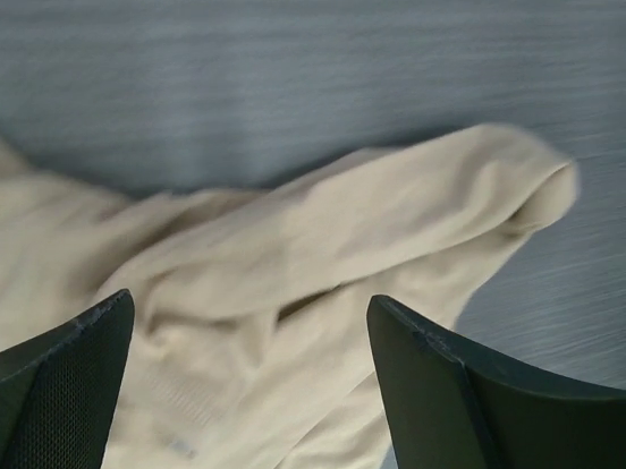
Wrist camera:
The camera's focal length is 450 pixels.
the tan cloth at [248, 414] forward distance from tips along the approach axis ... 0.018 m
TCP lateral offset to the tan cloth at [248, 414] ... left by 0.006 m
